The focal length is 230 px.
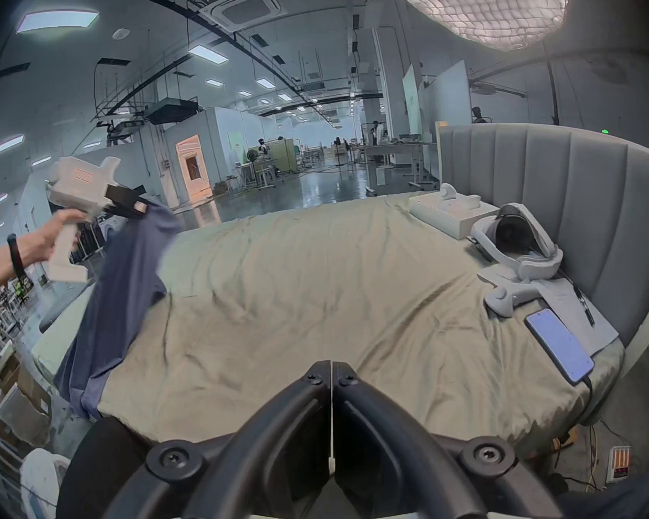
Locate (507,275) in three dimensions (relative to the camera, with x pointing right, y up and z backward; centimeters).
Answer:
(41.0, -3.0, -39.7)

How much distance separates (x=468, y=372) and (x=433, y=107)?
4086 millimetres

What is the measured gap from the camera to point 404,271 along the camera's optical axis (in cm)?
49.7

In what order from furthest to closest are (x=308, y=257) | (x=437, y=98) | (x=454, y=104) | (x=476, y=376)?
(x=437, y=98), (x=454, y=104), (x=308, y=257), (x=476, y=376)

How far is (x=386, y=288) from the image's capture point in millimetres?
454

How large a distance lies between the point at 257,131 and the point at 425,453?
25.608ft

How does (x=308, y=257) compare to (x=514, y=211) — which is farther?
(x=308, y=257)

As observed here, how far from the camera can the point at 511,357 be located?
0.791ft

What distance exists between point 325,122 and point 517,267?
7.266 metres

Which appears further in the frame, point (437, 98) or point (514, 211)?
point (437, 98)

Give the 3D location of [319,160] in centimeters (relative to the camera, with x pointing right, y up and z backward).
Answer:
(-15.2, 298.2, -644.7)

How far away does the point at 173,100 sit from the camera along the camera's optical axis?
4.527 metres

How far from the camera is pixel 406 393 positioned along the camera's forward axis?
248 mm

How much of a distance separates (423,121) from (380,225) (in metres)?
3.573

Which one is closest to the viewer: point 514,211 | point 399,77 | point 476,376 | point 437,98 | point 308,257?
point 476,376

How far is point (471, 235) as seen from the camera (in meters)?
0.530

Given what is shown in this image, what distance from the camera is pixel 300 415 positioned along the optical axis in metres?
0.065

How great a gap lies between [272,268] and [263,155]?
6.731 meters

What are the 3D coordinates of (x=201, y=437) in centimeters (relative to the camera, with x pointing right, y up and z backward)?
(-16.8, -23.7, -21.2)

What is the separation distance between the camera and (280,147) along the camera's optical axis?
6273 mm

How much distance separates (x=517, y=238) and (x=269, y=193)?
505.7 centimetres

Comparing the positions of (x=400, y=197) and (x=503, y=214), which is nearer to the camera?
(x=503, y=214)

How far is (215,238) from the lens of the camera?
977mm
